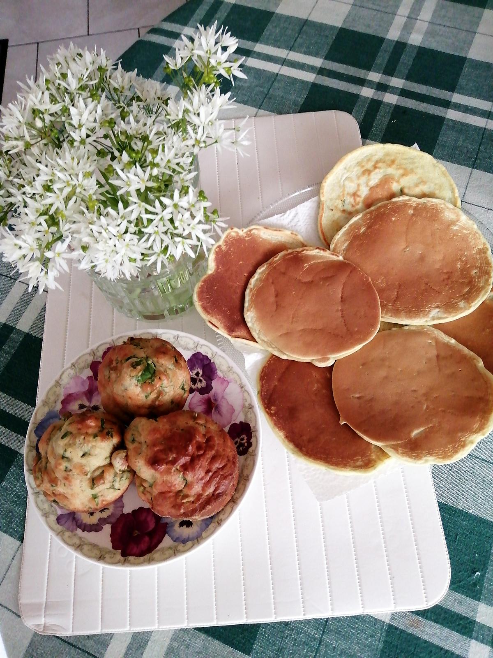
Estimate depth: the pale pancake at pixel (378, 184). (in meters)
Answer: 0.601
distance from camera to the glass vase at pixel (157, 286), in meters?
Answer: 0.558
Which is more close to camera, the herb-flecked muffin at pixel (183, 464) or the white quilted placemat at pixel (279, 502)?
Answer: herb-flecked muffin
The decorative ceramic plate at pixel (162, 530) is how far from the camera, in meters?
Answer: 0.517
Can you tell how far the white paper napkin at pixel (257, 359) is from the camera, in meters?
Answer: 0.577
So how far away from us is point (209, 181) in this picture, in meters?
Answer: 0.666
